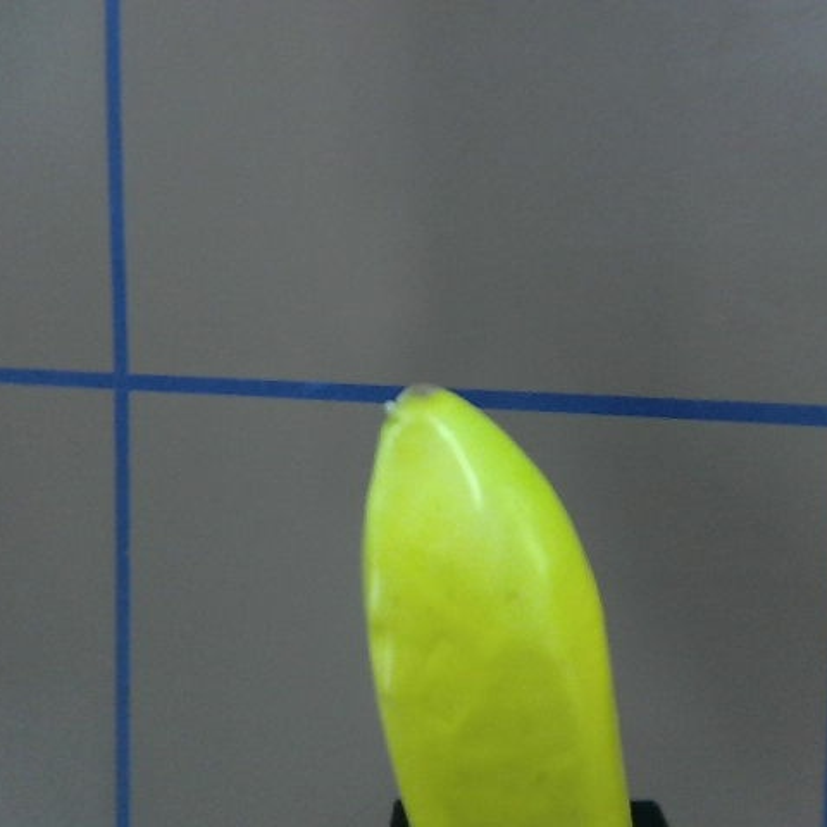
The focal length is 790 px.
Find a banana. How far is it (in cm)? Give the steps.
Pixel: (488, 653)
Endpoints: (367, 627), (596, 595)
Span in the image = √((596 - 367)² + (627 - 595)²) = 231 px
True span ≈ 4.3 cm
Depth = focal length · true span / span in the image = 790 · 4.3 / 231 = 14.7 cm
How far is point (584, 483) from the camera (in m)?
0.400
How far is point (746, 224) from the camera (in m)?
0.373
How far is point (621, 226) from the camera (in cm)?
38.9
